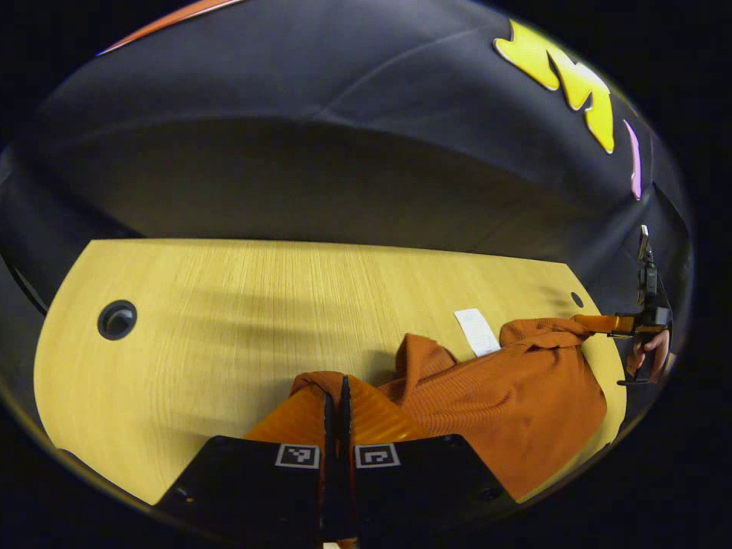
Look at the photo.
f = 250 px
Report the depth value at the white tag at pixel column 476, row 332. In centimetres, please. About 28.0 cm.
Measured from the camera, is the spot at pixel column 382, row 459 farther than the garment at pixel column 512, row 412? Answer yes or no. no
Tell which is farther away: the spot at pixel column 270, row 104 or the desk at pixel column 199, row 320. The desk at pixel column 199, row 320 is deeper.
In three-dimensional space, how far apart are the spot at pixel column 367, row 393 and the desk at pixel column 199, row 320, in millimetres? Looks like 182 mm.
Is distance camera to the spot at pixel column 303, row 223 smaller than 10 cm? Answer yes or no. no
